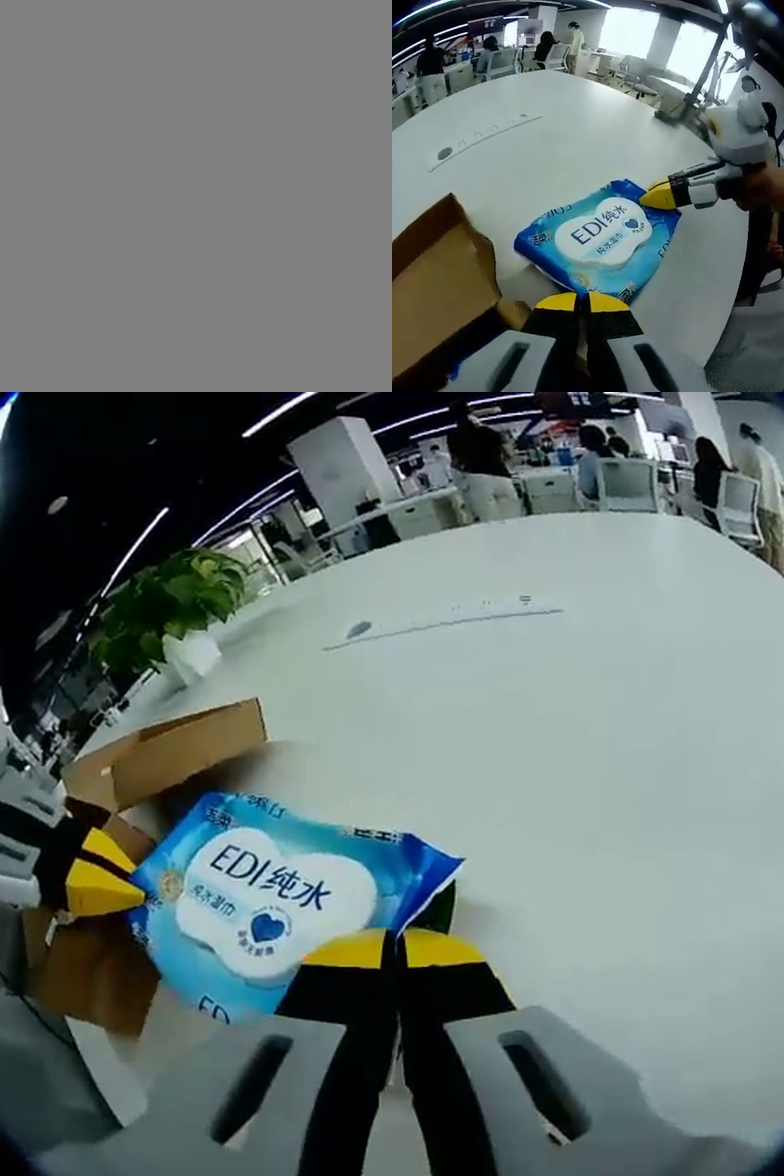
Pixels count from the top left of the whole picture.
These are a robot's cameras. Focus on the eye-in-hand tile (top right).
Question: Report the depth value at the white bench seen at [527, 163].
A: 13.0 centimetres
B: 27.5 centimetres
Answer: B

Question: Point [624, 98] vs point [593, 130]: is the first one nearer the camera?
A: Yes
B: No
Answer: B

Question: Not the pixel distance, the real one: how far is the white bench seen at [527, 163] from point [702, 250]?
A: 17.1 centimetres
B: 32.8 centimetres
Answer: B

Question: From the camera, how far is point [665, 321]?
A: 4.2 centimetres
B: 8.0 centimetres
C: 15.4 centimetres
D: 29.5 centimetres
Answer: C

